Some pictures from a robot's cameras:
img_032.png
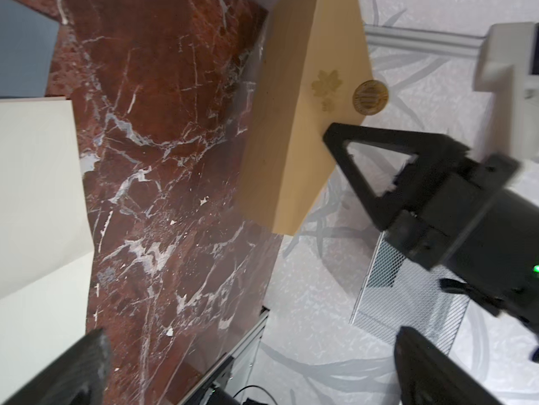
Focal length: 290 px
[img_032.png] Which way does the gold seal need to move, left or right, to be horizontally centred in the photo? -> Left.
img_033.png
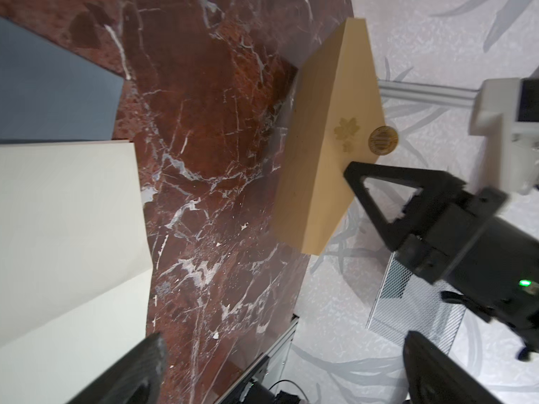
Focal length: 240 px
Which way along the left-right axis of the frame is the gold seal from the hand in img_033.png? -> Right.
